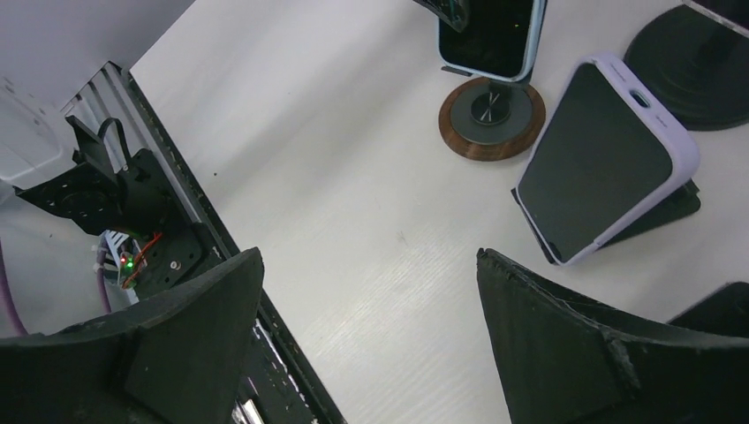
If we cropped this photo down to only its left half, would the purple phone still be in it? no
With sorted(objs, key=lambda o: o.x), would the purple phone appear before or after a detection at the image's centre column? after
